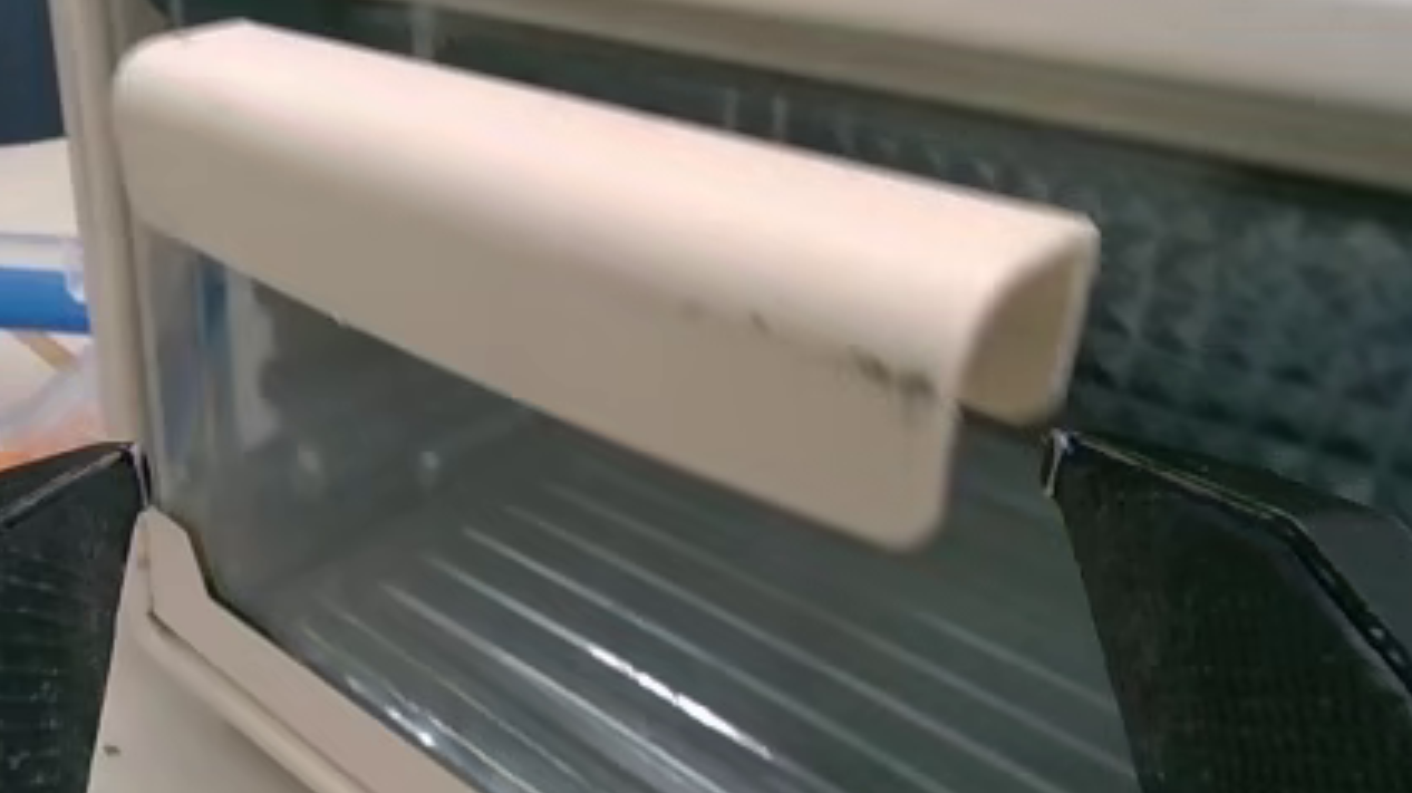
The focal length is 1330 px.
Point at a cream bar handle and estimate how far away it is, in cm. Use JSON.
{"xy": [600, 282], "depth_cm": 13.4}
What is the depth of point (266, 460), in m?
0.293
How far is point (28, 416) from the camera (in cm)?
34.0
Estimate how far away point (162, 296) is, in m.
0.259
